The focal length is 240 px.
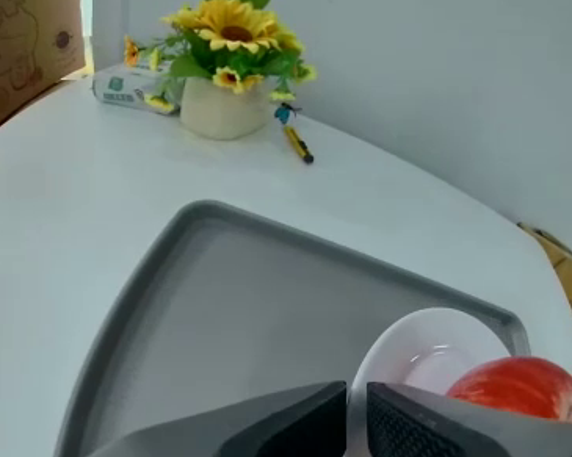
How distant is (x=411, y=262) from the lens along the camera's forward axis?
0.25 meters

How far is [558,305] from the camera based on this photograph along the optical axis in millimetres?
254

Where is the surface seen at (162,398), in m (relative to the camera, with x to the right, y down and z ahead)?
(-0.081, 0.097, 0.119)

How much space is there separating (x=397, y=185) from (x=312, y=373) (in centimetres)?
31.9

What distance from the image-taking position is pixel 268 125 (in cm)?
38.4

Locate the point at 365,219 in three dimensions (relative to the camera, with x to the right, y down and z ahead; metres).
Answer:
(0.097, -0.012, 0.279)

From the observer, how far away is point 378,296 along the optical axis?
7.40 inches

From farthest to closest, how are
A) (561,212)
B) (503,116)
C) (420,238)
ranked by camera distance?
1. (561,212)
2. (503,116)
3. (420,238)

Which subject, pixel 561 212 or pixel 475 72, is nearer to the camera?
pixel 475 72

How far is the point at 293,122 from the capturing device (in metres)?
0.41

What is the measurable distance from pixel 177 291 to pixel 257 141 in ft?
0.82

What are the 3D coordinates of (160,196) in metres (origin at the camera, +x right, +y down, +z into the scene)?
(-0.129, -0.035, 0.245)

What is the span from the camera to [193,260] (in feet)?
0.61

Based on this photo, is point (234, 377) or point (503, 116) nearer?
point (234, 377)

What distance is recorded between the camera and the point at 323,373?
0.461 feet

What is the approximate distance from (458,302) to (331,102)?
481mm

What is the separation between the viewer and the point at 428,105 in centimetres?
44.9

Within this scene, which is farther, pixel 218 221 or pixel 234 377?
pixel 218 221

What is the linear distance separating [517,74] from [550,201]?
0.46 m

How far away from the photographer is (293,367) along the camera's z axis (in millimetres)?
142

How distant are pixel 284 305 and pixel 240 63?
257 millimetres

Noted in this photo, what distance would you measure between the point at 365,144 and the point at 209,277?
0.38m

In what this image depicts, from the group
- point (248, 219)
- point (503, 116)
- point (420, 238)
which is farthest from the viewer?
point (503, 116)
